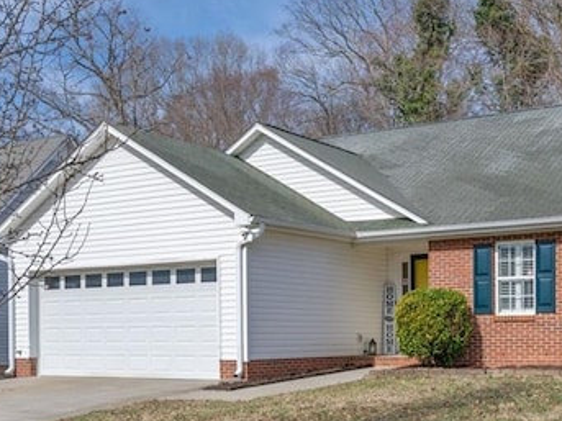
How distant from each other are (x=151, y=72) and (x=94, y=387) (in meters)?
20.6

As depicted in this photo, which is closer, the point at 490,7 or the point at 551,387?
the point at 551,387

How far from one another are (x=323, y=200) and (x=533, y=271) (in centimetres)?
515

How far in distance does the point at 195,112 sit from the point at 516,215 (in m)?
28.1

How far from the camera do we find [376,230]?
17622mm

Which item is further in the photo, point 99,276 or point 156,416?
point 99,276

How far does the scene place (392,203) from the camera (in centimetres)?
1763

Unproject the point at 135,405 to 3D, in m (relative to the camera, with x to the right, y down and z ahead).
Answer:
(-2.17, 2.92, 13.30)

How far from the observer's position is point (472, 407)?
10.8 m

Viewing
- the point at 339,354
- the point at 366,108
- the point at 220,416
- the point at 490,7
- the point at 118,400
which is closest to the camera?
the point at 220,416

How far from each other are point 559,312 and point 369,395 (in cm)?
476

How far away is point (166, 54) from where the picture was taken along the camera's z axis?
4131cm

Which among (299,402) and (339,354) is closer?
(299,402)

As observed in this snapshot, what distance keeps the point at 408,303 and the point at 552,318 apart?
8.61ft

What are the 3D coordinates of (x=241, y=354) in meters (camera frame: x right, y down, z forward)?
(-0.70, 2.57, 15.70)

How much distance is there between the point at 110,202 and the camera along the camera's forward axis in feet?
59.7

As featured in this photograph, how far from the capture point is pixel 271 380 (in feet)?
52.1

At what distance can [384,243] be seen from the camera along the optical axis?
18.1 meters

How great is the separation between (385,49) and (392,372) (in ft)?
78.0

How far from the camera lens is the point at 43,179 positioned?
6358 mm

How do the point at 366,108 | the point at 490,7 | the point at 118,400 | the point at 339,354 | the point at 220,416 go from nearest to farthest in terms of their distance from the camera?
the point at 220,416
the point at 118,400
the point at 339,354
the point at 490,7
the point at 366,108

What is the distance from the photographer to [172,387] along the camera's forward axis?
613 inches

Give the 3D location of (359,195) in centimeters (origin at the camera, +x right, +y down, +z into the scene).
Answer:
(166, -31, 1849)
